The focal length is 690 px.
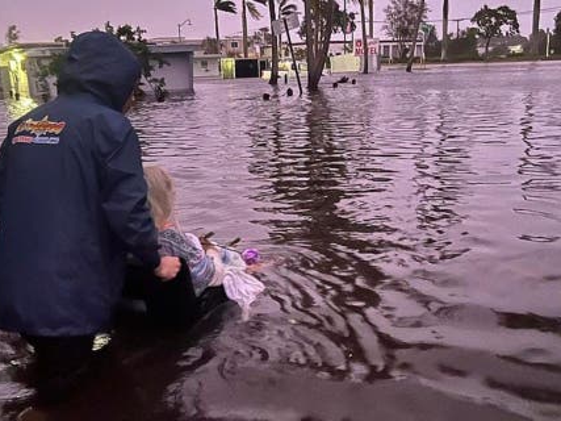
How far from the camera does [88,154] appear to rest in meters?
2.83

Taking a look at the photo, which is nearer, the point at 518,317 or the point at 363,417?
the point at 363,417

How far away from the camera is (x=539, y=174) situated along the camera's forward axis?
25.3ft

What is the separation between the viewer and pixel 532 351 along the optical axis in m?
3.38

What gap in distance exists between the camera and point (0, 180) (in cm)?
306

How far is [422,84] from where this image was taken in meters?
31.1

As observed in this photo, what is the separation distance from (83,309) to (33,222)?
42 cm

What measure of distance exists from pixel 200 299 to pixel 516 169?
5419 millimetres

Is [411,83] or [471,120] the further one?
[411,83]

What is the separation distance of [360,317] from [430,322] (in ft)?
1.28

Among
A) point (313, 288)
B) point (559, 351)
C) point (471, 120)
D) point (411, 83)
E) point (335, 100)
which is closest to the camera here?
point (559, 351)

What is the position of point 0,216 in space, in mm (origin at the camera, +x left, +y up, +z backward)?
(1220, -26, -2981)

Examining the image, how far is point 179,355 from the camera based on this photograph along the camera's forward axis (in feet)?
11.7

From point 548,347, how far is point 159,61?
104ft

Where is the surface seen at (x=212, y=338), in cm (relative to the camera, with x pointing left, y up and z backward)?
(37, -70, -377)

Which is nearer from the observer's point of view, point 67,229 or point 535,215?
point 67,229

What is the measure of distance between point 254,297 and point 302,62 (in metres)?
72.6

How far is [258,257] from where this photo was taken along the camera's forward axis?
5.06 meters

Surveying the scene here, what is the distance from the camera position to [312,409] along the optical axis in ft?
9.60

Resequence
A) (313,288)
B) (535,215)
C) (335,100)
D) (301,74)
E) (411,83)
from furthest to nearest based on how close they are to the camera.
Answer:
(301,74) → (411,83) → (335,100) → (535,215) → (313,288)

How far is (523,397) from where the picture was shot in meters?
2.95

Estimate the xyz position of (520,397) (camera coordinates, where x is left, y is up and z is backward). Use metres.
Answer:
(-1.02, -0.80, -2.95)

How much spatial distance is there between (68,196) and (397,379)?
65.6 inches
